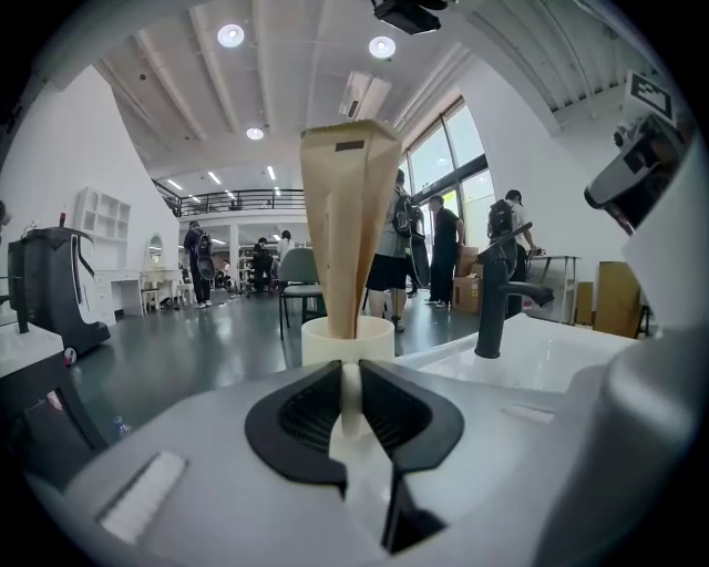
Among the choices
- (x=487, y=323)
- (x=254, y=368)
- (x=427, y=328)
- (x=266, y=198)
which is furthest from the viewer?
(x=266, y=198)

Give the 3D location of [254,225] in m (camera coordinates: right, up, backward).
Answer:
(-3.522, 2.023, -5.443)

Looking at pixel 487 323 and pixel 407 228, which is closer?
pixel 487 323

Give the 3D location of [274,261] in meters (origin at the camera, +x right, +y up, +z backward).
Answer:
(-2.014, 0.498, -4.146)

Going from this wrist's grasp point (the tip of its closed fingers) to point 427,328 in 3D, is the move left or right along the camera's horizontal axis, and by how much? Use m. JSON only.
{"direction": "right", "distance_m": 0.814}

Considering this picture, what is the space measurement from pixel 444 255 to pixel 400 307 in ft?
4.703

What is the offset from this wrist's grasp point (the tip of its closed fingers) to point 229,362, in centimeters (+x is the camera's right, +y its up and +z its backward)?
(-85.3, -51.8, -84.1)

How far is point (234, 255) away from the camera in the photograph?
4.928m

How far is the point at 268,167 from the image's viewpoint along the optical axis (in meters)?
6.260

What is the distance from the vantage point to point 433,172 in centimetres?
384.8

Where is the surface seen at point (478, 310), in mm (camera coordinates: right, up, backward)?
(1736, -409, -1964)

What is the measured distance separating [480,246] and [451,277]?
1.251 m

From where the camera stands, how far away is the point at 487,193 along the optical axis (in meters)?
2.543

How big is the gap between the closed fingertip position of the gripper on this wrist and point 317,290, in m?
1.490

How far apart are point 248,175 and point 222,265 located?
4263 mm

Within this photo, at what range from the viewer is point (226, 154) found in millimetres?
4708

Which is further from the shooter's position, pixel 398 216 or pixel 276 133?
pixel 276 133

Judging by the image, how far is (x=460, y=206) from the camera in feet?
10.435

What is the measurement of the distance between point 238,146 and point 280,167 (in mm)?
1979

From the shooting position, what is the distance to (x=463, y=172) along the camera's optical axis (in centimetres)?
286.1

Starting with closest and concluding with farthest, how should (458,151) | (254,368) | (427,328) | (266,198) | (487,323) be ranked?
1. (487,323)
2. (254,368)
3. (427,328)
4. (458,151)
5. (266,198)

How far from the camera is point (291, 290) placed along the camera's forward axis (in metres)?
1.507

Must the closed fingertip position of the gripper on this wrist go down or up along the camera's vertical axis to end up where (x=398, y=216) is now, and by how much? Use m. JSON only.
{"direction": "up", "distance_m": 0.652}

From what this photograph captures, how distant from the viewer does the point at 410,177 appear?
4.762 metres

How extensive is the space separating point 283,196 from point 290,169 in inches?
60.17

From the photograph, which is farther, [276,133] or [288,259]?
[276,133]

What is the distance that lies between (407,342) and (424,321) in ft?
2.165
